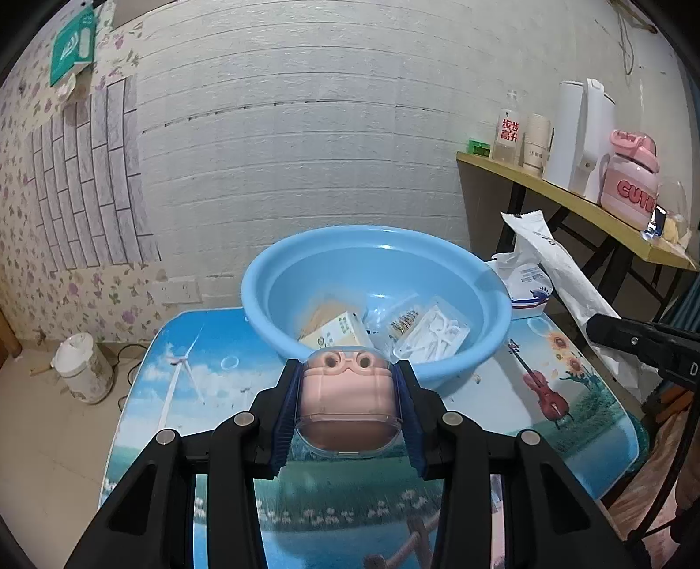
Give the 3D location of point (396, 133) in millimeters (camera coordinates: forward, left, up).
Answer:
(617, -120, 392)

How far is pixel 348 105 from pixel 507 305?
0.595 metres

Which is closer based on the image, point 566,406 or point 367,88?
point 566,406

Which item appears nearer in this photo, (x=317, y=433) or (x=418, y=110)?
(x=317, y=433)

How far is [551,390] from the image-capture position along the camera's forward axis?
0.768ft

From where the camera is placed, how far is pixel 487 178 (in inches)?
27.94

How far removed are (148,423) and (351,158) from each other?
67.6 cm

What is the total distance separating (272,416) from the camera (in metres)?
0.078

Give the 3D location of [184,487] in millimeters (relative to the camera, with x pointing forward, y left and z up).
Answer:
(50, 47, -57)

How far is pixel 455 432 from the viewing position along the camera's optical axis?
0.220 feet

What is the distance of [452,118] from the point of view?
23.66 inches

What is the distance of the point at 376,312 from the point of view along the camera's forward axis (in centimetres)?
34.7

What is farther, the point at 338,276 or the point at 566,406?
the point at 338,276

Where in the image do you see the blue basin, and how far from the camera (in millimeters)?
(376, 281), 363 millimeters

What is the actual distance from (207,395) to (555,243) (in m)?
0.334

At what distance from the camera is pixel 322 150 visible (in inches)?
24.44

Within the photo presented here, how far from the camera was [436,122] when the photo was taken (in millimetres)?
608

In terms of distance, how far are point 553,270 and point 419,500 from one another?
195 millimetres
